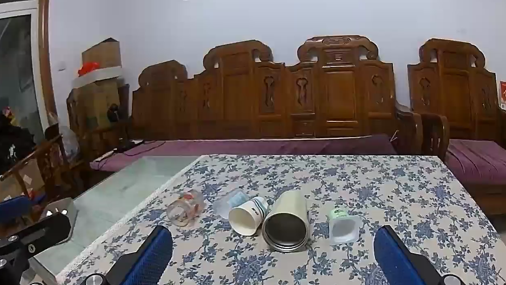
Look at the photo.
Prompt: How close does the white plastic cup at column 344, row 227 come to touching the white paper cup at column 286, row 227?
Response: 4 centimetres

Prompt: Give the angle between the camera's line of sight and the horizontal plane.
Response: 17°

